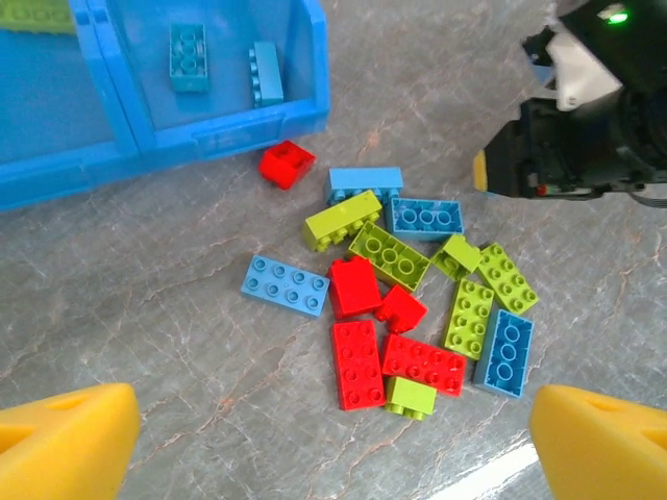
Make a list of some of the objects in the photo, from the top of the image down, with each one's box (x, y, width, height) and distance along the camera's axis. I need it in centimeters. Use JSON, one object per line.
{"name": "blue plastic bin", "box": [0, 0, 329, 210], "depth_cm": 35.9}
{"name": "blue toy brick", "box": [170, 24, 39, 69], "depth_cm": 36.4}
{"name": "blue toy brick", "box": [249, 42, 34, 65], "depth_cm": 36.3}
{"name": "red toy brick", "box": [260, 141, 56, 49], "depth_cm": 33.6}
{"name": "blue toy brick", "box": [324, 167, 79, 38], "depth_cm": 35.1}
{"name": "green toy brick", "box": [302, 191, 79, 61], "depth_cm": 32.9}
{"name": "blue toy brick", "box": [386, 198, 78, 44], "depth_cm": 36.4}
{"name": "green toy brick", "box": [348, 222, 81, 71], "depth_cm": 33.7}
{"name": "green toy brick", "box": [430, 234, 51, 47], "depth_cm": 33.7}
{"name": "green toy brick", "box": [477, 244, 62, 71], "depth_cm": 36.0}
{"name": "blue toy brick", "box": [241, 255, 88, 63], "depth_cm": 31.8}
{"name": "red toy brick", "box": [327, 256, 54, 64], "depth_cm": 31.4}
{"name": "green toy brick", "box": [443, 279, 51, 81], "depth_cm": 34.0}
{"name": "red toy brick", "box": [374, 285, 53, 49], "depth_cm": 31.5}
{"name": "blue toy brick", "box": [473, 309, 61, 89], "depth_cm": 32.9}
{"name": "red toy brick", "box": [331, 320, 55, 90], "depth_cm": 30.3}
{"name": "red toy brick", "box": [381, 334, 85, 63], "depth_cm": 31.7}
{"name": "green toy brick", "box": [385, 377, 52, 44], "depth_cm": 29.3}

